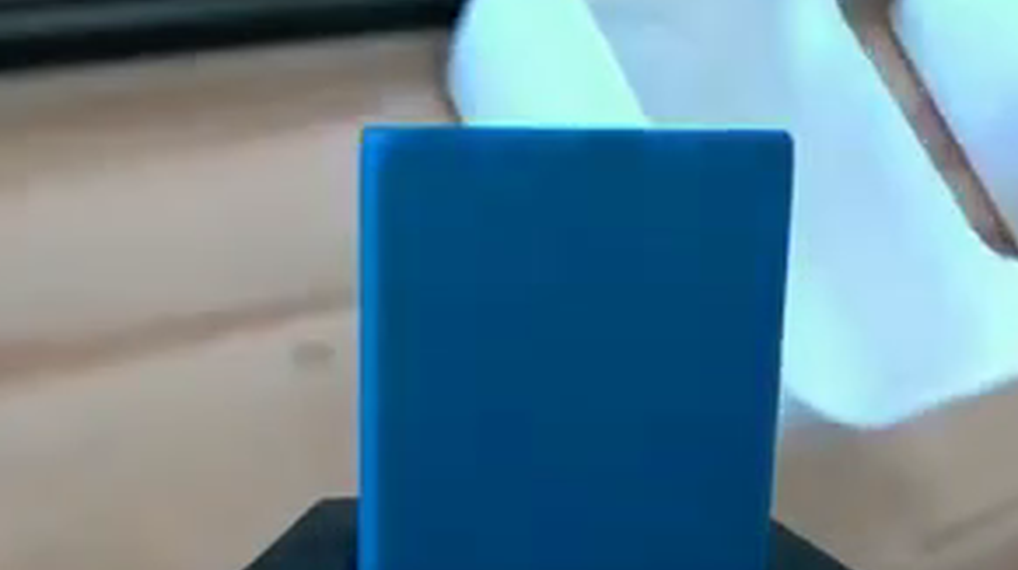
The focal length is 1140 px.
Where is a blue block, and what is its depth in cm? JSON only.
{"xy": [571, 250], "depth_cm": 7.9}
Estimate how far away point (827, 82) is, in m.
0.408
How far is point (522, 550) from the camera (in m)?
0.082
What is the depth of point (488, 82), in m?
0.367
